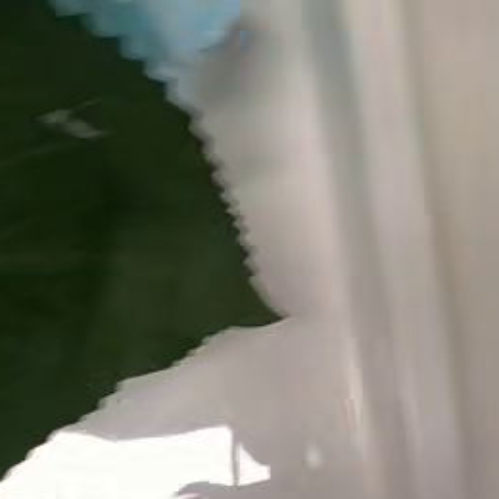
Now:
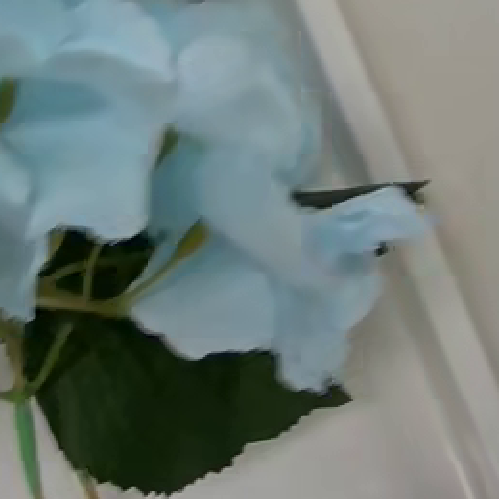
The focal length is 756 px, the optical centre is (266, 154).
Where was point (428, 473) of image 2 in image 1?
[331, 479]
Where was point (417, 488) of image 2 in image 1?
[312, 495]
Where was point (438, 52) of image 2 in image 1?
out of view
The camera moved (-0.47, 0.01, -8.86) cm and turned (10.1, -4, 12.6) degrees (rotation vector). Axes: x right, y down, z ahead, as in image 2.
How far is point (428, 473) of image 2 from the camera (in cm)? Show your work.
Same point in image 1: (331, 479)
Lens distortion: small
With the camera's turn undone = (331, 479) rotated by (-10.1, 4, -12.6) degrees = (486, 624)
Parallax in y = 624 - 473 = 151 px
Pixels from centre = 624 - 154 = 470 px
Depth = (focal length * move down - pixels from centre * move ahead) / parallax = (756 * 0.01 - 470 * (-8.86)) / 151 = (7.56 - (-4164.2)) / 151 = 4171.76 / 151 = 27.6 cm
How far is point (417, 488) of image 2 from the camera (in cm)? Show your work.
Same point in image 1: (312, 495)
Lens distortion: small
With the camera's turn undone = (312, 495) rotated by (-10.1, 4, -12.6) degrees = (470, 648)
Parallax in y = 648 - 488 = 160 px
Pixels from centre = 648 - 154 = 494 px
Depth = (focal length * move down - pixels from centre * move ahead) / parallax = (756 * 0.01 - 494 * (-8.86)) / 160 = (7.56 - (-4376.84)) / 160 = 4384.4 / 160 = 27.4 cm
